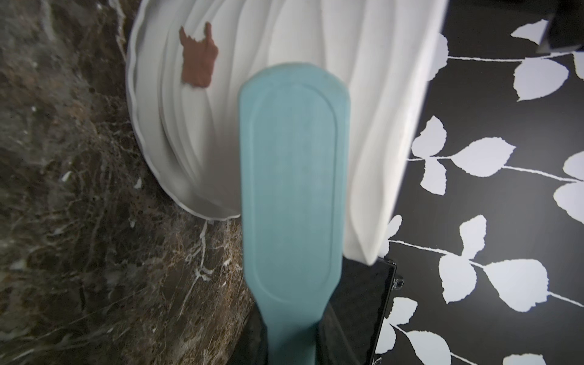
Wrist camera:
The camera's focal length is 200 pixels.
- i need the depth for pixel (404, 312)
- about 20.3in
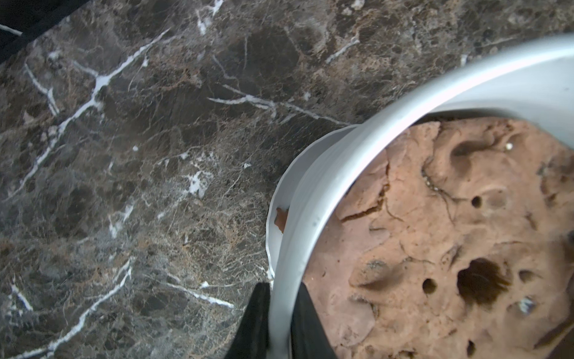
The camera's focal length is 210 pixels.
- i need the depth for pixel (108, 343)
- about 10.0in
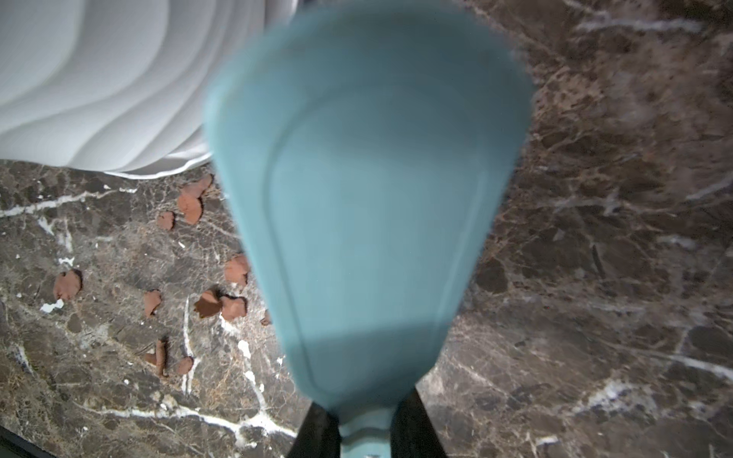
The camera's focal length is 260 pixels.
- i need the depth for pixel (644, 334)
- about 5.0in
